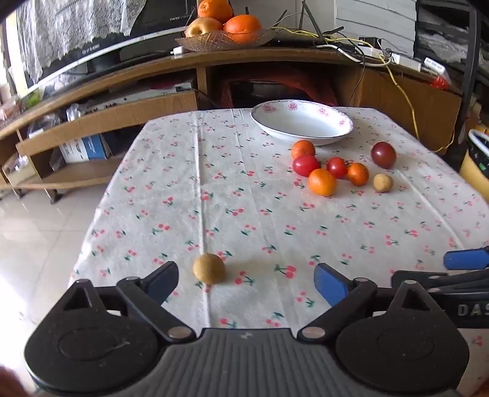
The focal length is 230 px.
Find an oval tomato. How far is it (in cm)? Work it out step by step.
Pixel: (304, 164)
Edges: (295, 172), (315, 157)
Size in the image = √((315 - 295)² + (172 - 157)²) = 25 px
Actual size ≈ 3.2 cm
Depth = focal length × actual size / size in the image = 230 × 3.2 / 25 = 29.4 cm
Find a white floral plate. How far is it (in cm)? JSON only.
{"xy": [289, 120], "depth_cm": 40.7}
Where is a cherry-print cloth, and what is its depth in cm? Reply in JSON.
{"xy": [201, 182], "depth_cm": 28.1}
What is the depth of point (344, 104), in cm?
60.3
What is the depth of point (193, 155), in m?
0.331
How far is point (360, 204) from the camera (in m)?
0.250
